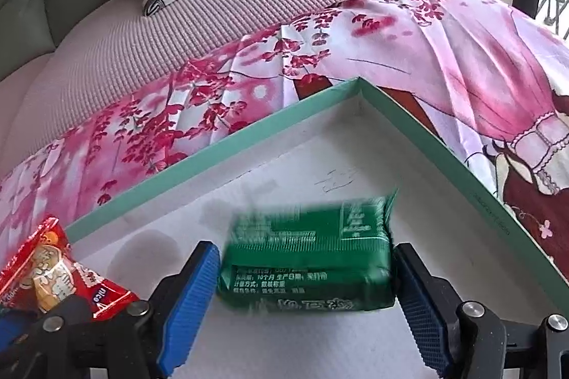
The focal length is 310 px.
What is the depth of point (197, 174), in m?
0.18
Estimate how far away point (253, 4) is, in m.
0.35
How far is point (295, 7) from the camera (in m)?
0.33
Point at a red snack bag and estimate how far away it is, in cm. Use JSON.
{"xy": [41, 274], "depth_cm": 11.3}
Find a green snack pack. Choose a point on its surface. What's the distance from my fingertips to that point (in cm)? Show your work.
Where the fingertips would meet: pixel (303, 249), depth ≈ 12.9 cm
Green snack pack: pixel (313, 258), depth ≈ 10.9 cm
Forward = object depth − fingertip depth = 10.9 − 12.9 = -2.0 cm
Right of the fingertips ≈ 0.3 cm
Down from the fingertips ≈ -0.2 cm
Distance = √(forward² + right² + down²) = √((-2.0)² + 0.3² + (-0.2)²) = 2.0 cm
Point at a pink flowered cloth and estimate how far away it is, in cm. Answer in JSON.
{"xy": [525, 111], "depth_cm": 18.3}
